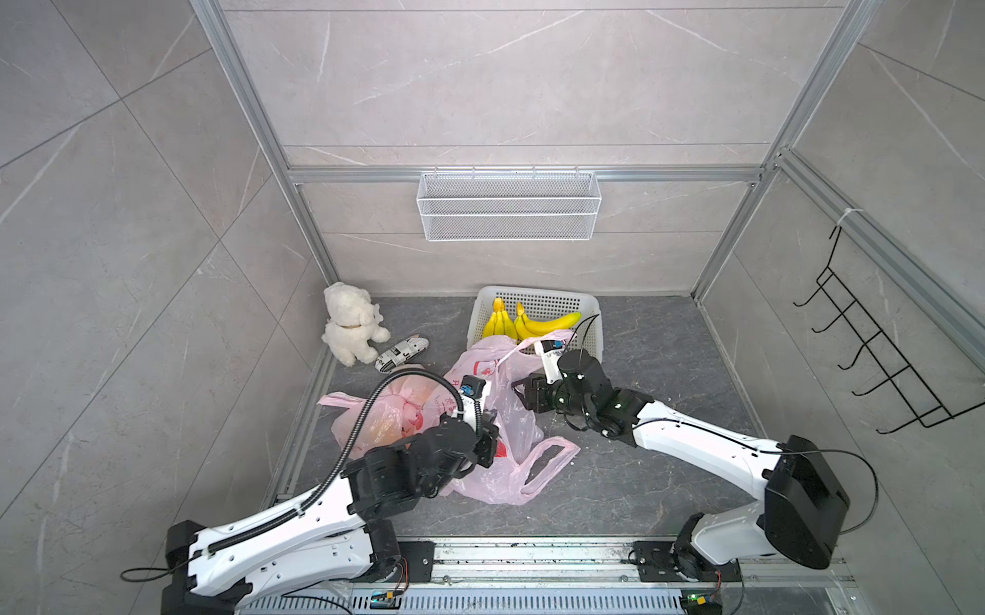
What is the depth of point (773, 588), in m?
0.721
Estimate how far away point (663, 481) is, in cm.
85.8
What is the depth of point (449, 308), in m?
1.195
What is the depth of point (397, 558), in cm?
65.7
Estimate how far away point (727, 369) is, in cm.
110.8
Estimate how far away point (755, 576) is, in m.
0.735
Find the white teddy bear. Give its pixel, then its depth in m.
(353, 331), 0.994 m
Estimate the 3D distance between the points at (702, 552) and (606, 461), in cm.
28.1
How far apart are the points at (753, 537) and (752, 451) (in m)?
0.148
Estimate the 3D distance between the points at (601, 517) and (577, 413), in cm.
30.2
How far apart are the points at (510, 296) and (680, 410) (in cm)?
55.3
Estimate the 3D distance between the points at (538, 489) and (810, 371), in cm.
66.5
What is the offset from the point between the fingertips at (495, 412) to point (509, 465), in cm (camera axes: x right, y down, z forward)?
2.6, 11.0, 3.1
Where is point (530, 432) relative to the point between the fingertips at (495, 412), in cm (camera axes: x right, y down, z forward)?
7.2, 6.2, 8.9
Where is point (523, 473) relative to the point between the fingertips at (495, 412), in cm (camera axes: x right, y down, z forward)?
5.3, 12.1, 2.0
